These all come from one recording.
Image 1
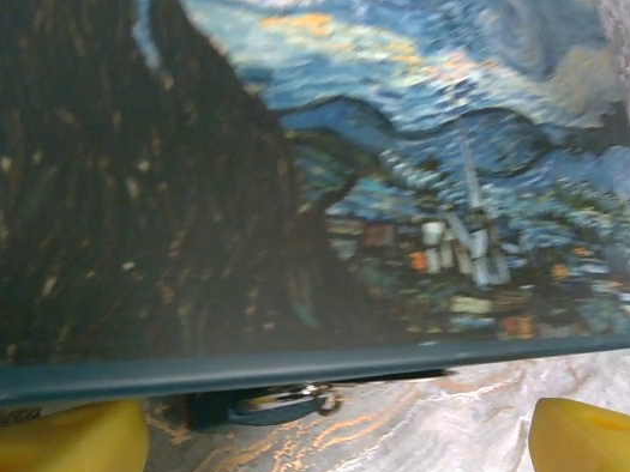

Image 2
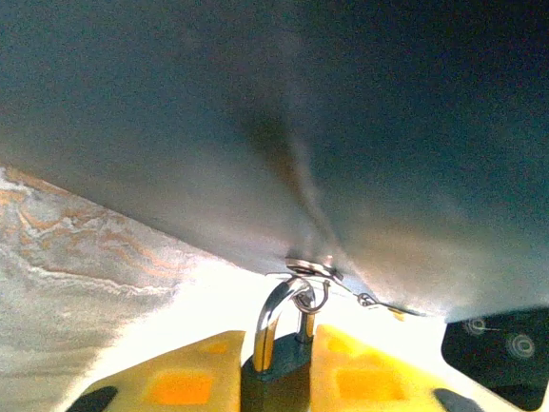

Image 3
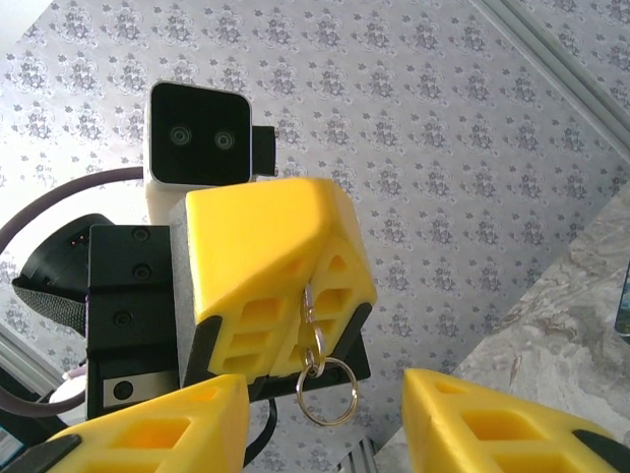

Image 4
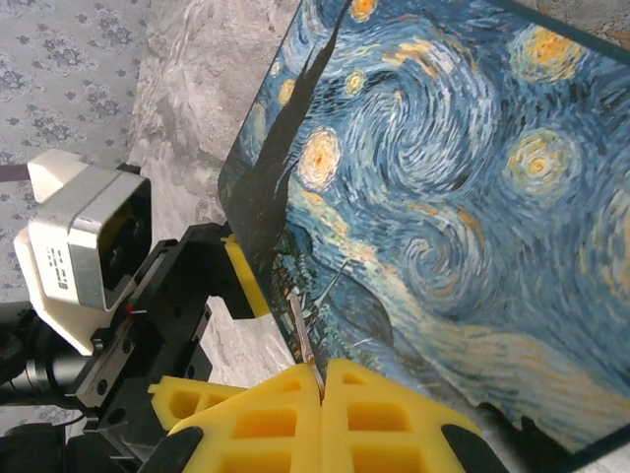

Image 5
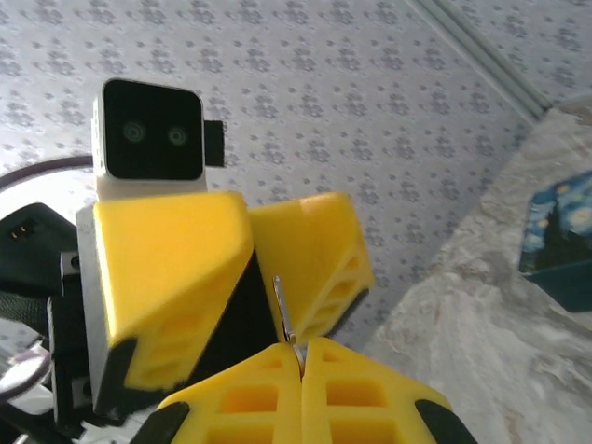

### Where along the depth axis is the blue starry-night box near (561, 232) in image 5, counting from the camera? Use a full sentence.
The blue starry-night box near (561, 232) in image 5 appears at a camera distance of 0.363 m.

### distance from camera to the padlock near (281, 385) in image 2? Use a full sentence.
The scene depth at the padlock near (281, 385) in image 2 is 0.073 m.

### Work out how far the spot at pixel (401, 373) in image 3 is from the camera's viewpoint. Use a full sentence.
Seen from the camera, the spot at pixel (401, 373) in image 3 lies at a depth of 0.718 m.

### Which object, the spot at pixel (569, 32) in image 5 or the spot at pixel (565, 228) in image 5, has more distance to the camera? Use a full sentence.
Of the spot at pixel (569, 32) in image 5 and the spot at pixel (565, 228) in image 5, the one farther from the camera is the spot at pixel (569, 32) in image 5.

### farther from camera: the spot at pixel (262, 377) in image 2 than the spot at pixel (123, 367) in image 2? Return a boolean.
false

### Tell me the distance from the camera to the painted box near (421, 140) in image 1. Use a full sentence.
From the look of it, the painted box near (421, 140) in image 1 is 0.071 m from the camera.

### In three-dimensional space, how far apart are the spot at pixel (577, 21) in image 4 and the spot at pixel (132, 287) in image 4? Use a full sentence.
As the crow flies, the spot at pixel (577, 21) in image 4 to the spot at pixel (132, 287) in image 4 is 0.208 m.

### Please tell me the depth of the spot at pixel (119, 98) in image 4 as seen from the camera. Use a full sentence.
From the look of it, the spot at pixel (119, 98) in image 4 is 0.635 m from the camera.

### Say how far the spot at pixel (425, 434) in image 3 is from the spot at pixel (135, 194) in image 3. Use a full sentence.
The spot at pixel (425, 434) in image 3 and the spot at pixel (135, 194) in image 3 are 0.672 m apart.

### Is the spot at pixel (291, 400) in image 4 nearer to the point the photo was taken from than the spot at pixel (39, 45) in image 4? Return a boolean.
true

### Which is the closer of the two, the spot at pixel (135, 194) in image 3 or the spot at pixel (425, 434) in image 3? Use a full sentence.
Between the spot at pixel (135, 194) in image 3 and the spot at pixel (425, 434) in image 3, the one that comes first in depth is the spot at pixel (425, 434) in image 3.

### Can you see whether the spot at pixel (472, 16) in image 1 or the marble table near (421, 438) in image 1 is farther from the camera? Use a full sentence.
Given the spot at pixel (472, 16) in image 1 and the marble table near (421, 438) in image 1, the farther one from the lens is the marble table near (421, 438) in image 1.

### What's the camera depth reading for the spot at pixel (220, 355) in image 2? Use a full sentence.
From the lens, the spot at pixel (220, 355) in image 2 is about 0.075 m away.

